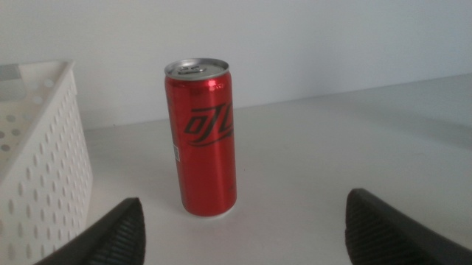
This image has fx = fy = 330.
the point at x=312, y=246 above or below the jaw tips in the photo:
below
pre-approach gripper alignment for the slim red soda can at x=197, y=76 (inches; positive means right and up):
(-1.3, +0.7)
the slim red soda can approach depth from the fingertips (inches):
5.9
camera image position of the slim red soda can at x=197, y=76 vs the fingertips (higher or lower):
higher
